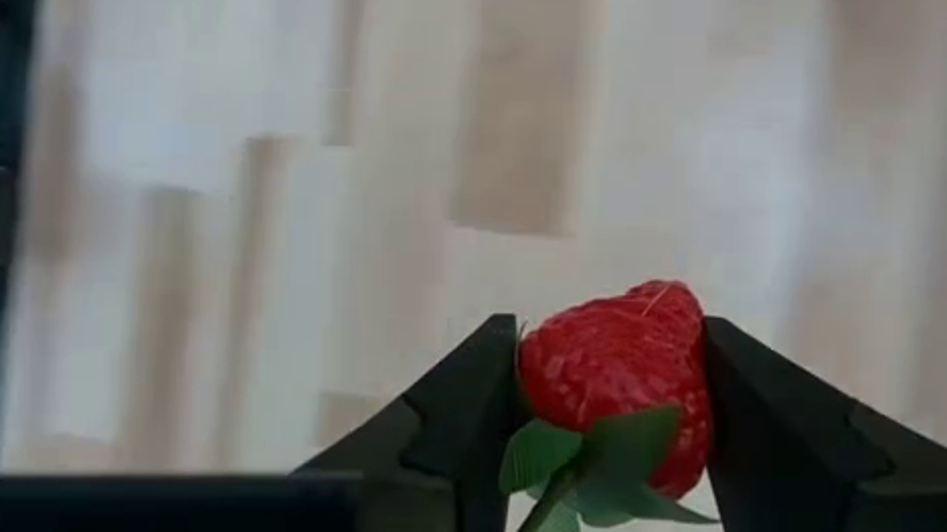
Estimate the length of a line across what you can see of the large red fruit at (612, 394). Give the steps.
True size ≈ 2.4 cm
Edges: (530, 403), (705, 386)
Size in the image = sqrt((705 - 530)^2 + (403 - 386)^2) = 176 px
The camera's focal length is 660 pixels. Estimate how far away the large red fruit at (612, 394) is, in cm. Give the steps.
Depth = focal length * true size / size in the image = 660 * 2.4 / 176 = 9.0 cm
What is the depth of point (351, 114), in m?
0.265
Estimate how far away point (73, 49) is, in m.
0.275
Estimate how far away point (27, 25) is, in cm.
27.7
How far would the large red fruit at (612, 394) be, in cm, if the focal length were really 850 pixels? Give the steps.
Depth = focal length * true size / size in the image = 850 * 2.4 / 176 = 11.6 cm
